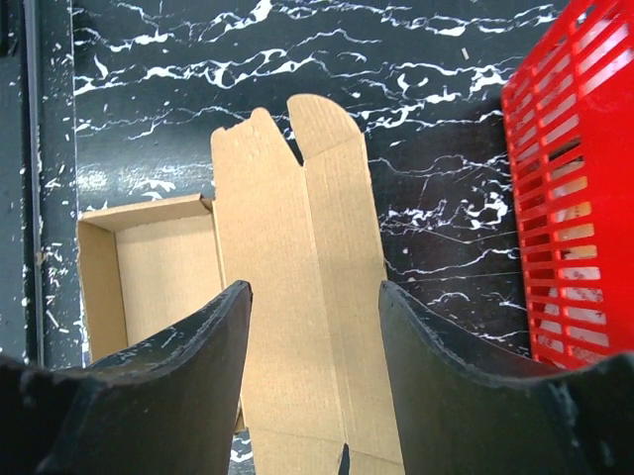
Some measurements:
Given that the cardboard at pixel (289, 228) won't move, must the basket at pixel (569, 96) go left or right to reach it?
left

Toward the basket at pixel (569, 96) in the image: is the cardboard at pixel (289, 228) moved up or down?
up

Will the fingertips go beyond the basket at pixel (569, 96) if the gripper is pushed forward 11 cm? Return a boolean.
false

